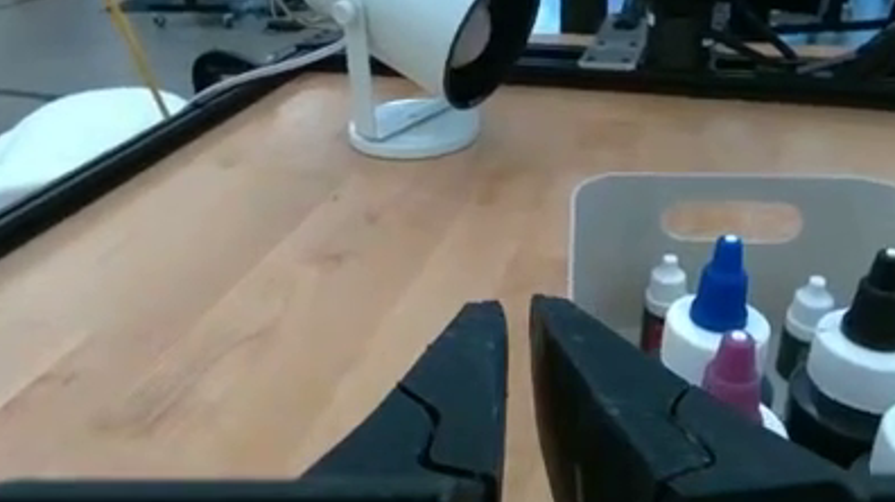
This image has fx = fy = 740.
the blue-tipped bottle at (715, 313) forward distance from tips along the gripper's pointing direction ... 8.2 centimetres
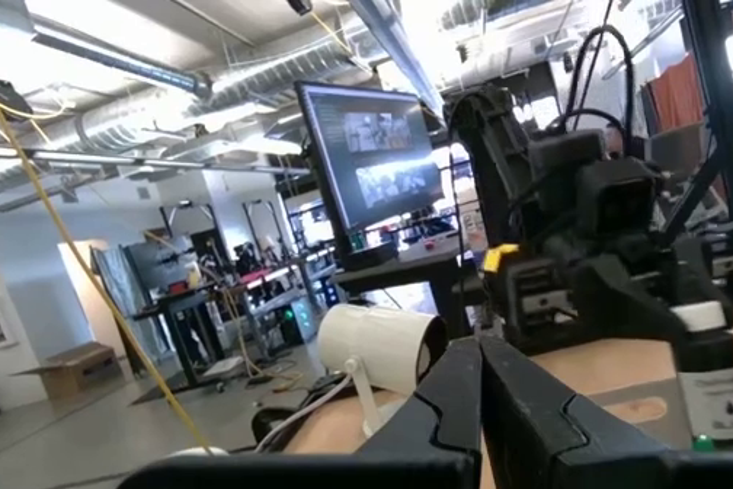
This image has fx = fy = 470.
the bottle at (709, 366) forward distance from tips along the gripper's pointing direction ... 12.9 centimetres
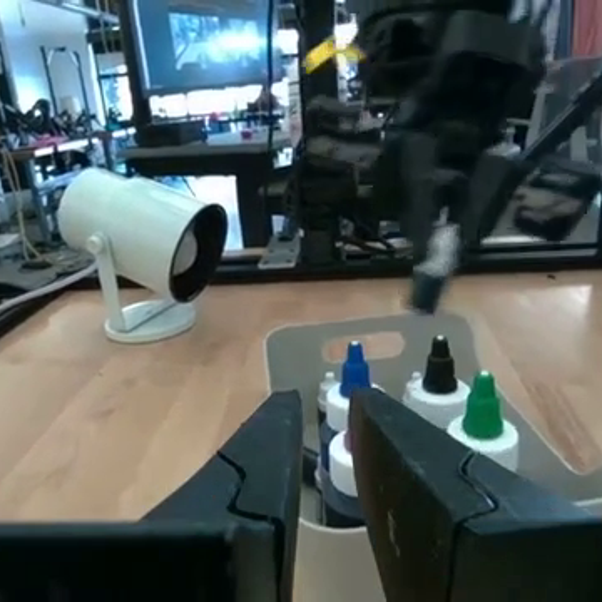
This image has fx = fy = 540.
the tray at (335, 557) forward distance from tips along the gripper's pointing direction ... 6.9 centimetres
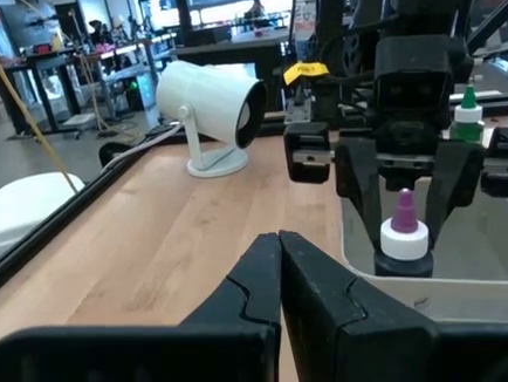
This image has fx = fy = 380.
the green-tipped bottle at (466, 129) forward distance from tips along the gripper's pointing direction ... 34.8 centimetres
